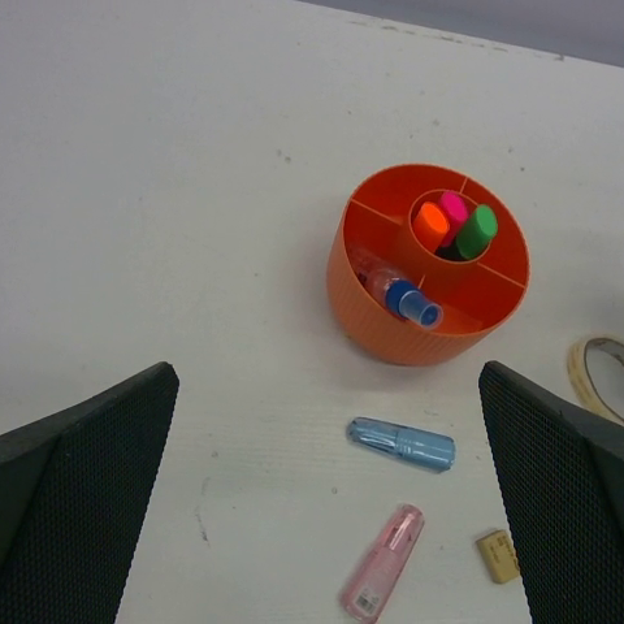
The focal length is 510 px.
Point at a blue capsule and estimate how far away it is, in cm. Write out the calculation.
Position in the image: (403, 443)
Opposite edges: (346, 429), (456, 457)
Apparent size = √((456 - 346)² + (457 - 429)²) = 114 px
Physical size ≈ 8.8 cm
Depth = focal length × physical size / apparent size = 510 × 8.8 / 114 = 39.4 cm
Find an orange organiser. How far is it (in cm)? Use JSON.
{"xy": [369, 299], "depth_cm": 34.3}
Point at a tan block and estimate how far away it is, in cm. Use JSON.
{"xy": [494, 555], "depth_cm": 37.4}
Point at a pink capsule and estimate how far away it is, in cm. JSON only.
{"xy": [384, 560], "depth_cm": 35.6}
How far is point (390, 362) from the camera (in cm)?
40.7
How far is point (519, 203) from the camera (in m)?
0.538
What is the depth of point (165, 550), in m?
0.341
